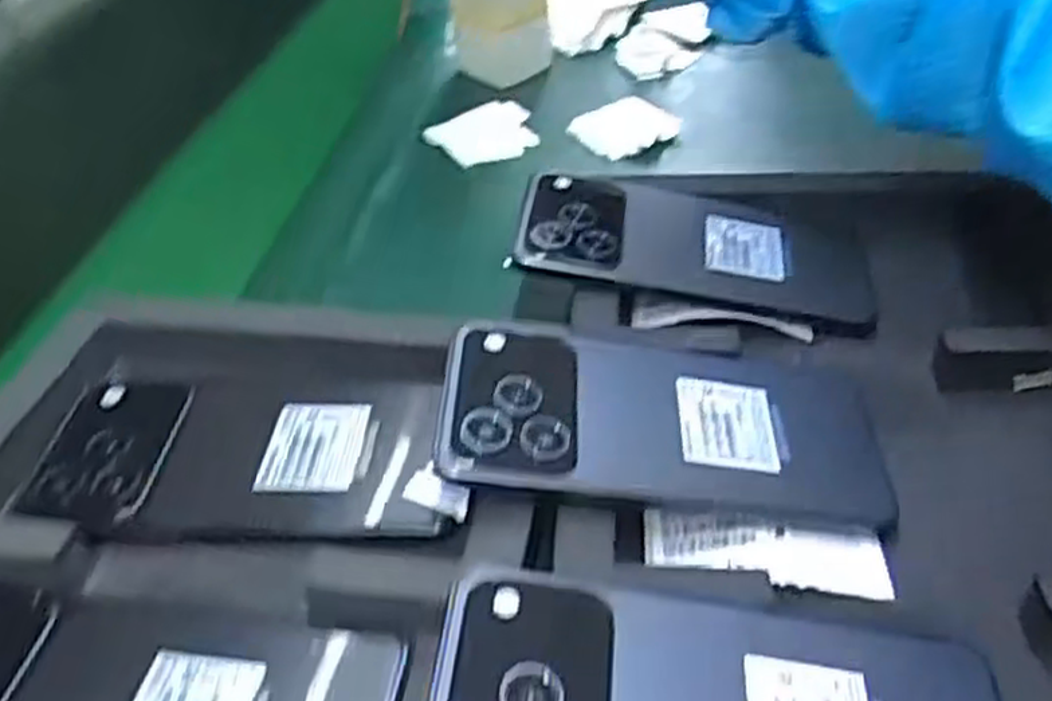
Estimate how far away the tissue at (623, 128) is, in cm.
60.4
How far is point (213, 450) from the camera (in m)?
0.359
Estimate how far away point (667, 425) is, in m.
0.350
